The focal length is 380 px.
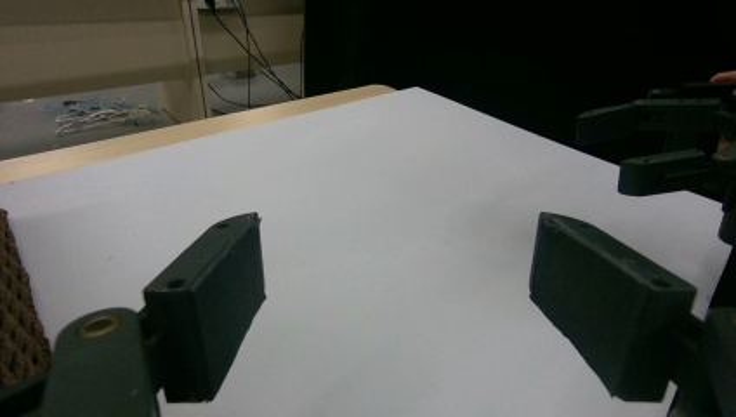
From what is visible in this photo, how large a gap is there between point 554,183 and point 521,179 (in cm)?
4.1

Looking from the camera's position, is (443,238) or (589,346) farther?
(443,238)

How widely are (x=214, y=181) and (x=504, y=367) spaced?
1.041ft

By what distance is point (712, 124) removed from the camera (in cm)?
25.5

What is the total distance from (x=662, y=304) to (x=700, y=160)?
20.9cm

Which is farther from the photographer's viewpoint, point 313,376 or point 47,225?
point 47,225

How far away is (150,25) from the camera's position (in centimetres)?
140.8

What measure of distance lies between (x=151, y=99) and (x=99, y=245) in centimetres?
209.9

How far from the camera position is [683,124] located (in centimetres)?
26.4

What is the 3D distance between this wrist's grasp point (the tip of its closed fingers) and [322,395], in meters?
0.156

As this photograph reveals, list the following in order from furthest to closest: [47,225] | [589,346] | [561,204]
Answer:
[561,204] > [47,225] > [589,346]

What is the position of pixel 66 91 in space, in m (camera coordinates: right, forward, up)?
(-1.075, 1.333, 0.420)

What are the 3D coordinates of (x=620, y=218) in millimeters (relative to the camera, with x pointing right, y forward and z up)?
(278, 411, -10)

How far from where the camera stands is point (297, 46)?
184.9 centimetres

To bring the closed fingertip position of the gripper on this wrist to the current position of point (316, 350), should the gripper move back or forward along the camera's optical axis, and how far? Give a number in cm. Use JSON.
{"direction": "forward", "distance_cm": 13.4}

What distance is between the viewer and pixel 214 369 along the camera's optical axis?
72mm

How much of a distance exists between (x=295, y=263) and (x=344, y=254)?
0.042 m

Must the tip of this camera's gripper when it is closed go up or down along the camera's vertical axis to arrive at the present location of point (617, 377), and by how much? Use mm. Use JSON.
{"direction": "down", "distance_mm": 25}

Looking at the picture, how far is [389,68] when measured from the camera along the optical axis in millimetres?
1418

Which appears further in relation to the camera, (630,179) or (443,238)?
(443,238)

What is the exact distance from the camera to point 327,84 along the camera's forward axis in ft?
5.210

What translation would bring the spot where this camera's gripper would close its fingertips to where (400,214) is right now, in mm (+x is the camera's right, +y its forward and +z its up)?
(23, 266, 2)

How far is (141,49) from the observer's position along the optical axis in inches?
56.33

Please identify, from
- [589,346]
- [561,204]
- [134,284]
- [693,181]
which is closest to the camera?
[589,346]

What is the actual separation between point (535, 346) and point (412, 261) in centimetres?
11.3

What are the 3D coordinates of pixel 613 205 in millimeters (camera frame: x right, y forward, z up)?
(284, 433, 3)

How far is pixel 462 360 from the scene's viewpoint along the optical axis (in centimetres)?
25.2
